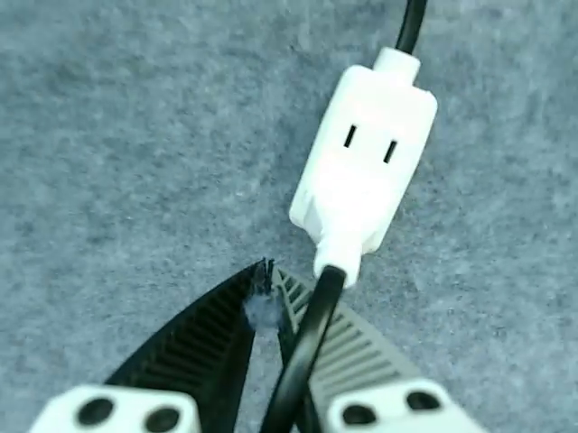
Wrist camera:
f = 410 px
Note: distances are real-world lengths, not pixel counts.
distance from the spot at <108, 55> to the spot at <26, 356> = 11.8 cm
lens-to-spot at <458, 13> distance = 12.4 cm
depth at the spot at <151, 372> = 8.2 cm
the spot at <26, 356>/the spot at <549, 130> closer to camera = the spot at <549, 130>
